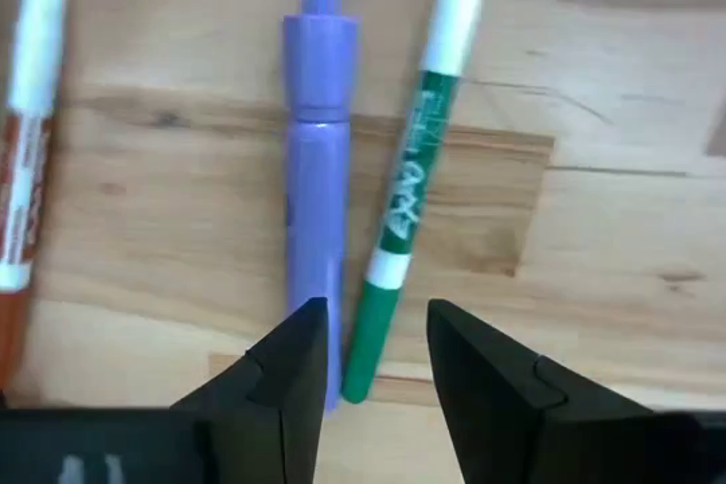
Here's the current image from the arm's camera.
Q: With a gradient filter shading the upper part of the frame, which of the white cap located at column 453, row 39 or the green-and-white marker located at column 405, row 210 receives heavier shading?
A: the white cap
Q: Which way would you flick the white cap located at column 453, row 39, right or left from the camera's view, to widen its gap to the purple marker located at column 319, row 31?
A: right
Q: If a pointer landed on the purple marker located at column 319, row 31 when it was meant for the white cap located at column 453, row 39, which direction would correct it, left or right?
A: right
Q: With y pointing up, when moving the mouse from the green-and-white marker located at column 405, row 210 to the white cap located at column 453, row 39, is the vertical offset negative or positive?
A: positive
